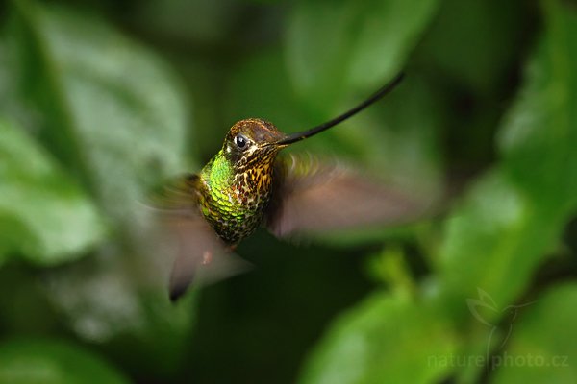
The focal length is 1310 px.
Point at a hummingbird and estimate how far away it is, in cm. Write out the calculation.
Location: (269, 194)
Edge pixels: (165, 223), (402, 194)
Apparent size = √((402 − 165)² + (223 − 194)²) = 239 px
Physical size ≈ 9.8 cm
Distance = focal length × physical size / apparent size = 1310 × 9.8 / 239 = 53.7 cm
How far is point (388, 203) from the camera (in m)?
0.538
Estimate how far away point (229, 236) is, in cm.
49.8
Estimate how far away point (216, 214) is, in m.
0.504
